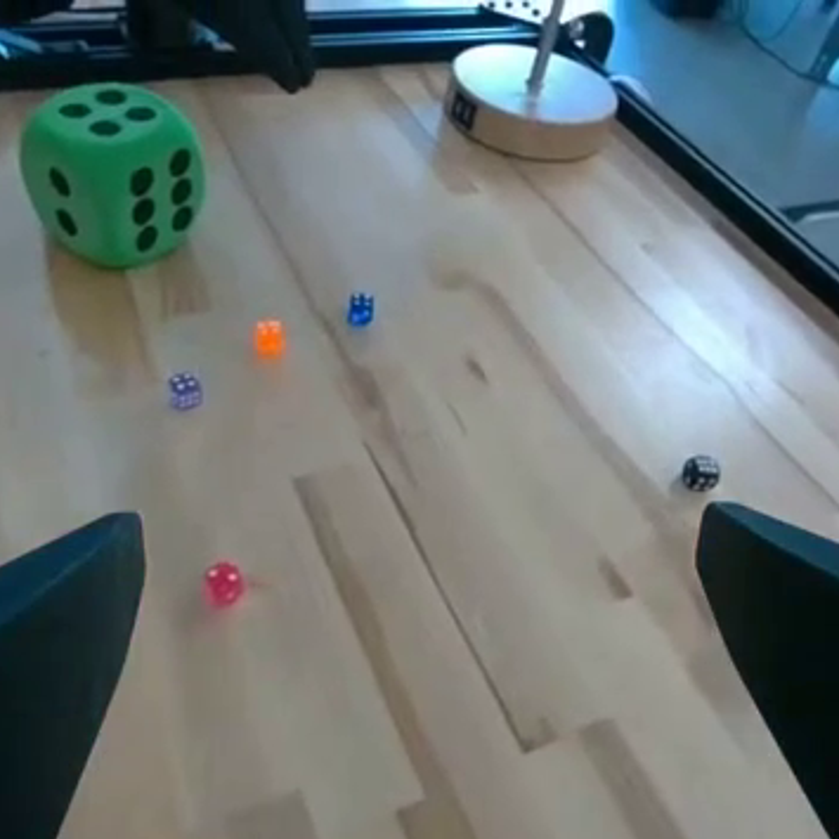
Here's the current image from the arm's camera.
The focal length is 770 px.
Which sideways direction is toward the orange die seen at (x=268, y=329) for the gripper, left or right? Left
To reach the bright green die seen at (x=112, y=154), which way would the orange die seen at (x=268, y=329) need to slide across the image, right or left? Left
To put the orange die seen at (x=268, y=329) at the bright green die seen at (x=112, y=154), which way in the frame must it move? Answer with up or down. Up
